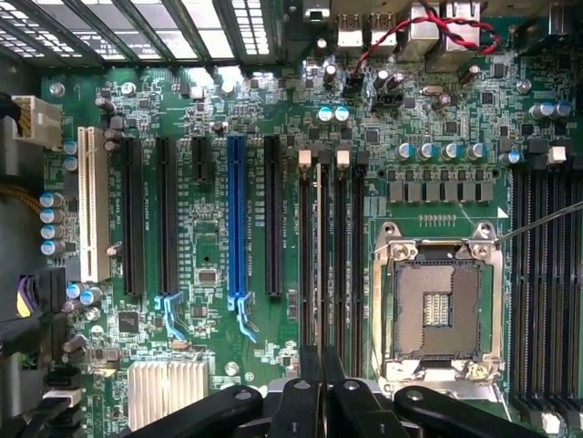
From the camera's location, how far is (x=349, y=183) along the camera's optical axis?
20.7 centimetres

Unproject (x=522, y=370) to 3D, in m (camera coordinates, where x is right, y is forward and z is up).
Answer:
(0.136, 0.209, -0.087)

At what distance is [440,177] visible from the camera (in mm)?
208

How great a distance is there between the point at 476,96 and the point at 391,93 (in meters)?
0.053

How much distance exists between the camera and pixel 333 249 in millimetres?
208

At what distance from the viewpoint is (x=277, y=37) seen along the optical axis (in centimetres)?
17.8

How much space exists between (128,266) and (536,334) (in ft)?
0.789

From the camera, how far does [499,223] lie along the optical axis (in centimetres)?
20.8

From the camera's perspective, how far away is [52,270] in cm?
20.0

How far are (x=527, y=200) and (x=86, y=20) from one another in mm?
246

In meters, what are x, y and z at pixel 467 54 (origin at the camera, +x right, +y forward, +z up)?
(0.090, 0.181, 0.086)

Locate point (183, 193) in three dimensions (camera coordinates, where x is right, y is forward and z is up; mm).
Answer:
(-63, 210, 17)

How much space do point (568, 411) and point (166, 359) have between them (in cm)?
23.0

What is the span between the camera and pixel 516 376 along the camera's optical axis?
207 millimetres

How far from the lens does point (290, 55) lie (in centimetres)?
20.6

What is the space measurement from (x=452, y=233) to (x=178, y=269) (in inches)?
6.39

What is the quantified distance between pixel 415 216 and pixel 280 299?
0.305ft

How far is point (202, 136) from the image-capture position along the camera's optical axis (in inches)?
7.97
